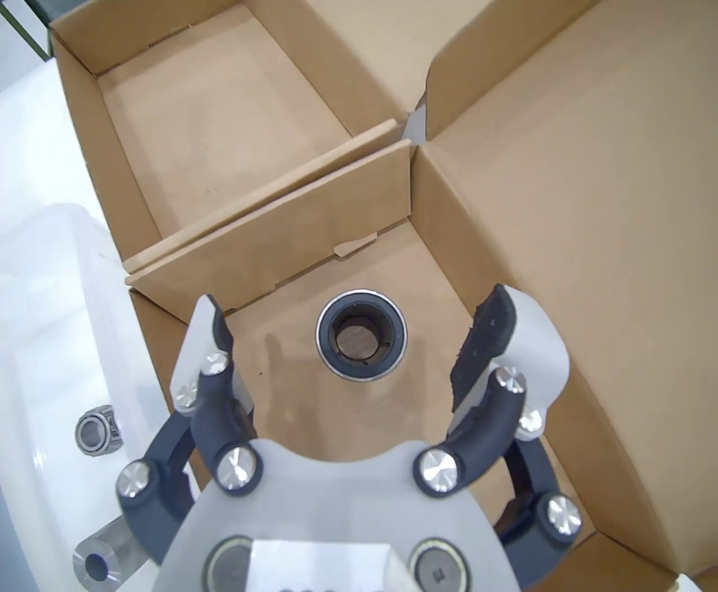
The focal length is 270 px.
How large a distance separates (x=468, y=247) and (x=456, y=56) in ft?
0.335

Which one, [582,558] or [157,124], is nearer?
[582,558]

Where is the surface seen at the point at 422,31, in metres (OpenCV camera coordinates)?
(0.053, -0.187, 0.184)

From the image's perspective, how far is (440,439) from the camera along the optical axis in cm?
19.4

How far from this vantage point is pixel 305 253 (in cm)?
20.6

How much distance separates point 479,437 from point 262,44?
0.402 m

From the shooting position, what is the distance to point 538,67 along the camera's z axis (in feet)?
0.424

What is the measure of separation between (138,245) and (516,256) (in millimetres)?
250

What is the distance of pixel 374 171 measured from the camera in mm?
177

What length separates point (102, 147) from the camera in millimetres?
219

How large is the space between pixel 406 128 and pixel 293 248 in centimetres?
11.5

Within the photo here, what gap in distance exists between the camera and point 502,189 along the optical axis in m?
0.148

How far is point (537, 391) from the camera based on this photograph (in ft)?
0.250

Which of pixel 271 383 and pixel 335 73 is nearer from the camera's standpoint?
pixel 271 383

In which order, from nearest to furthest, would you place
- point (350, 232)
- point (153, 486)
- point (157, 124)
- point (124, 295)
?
point (153, 486)
point (124, 295)
point (350, 232)
point (157, 124)

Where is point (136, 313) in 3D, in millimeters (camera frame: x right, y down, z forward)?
(-123, 15, 150)

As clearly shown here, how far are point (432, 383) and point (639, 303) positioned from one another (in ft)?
0.434

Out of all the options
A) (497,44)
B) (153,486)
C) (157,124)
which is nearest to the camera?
(153,486)

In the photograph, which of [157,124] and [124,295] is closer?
[124,295]

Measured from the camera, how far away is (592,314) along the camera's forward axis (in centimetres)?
13.1

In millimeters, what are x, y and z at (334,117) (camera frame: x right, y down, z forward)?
(-16, -167, 260)

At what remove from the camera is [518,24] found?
11.8cm

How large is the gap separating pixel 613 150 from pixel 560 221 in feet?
0.132
